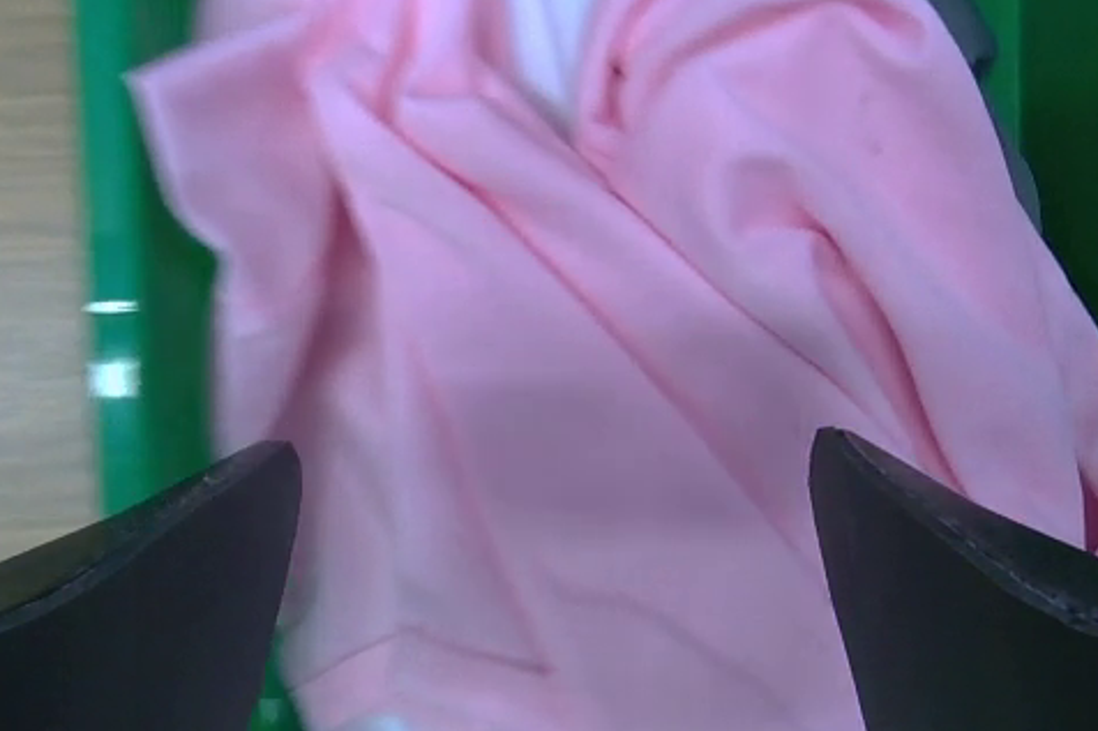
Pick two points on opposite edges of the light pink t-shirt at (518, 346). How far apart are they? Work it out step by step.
Physical span ~ 18.3 cm
Endpoints: (220, 430), (1018, 208)
Span in pixels = sqrt((1018 - 220)**2 + (430 - 208)**2) = 828 px
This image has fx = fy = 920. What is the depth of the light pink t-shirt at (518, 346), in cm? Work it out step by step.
Depth = focal length * physical span / span in pixels = 920 * 18.3 / 828 = 20.3 cm
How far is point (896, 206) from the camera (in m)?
0.20
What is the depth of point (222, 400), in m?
0.20
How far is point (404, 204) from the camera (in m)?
0.20
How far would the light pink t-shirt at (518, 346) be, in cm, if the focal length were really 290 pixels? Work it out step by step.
Depth = focal length * physical span / span in pixels = 290 * 18.3 / 828 = 6.4 cm
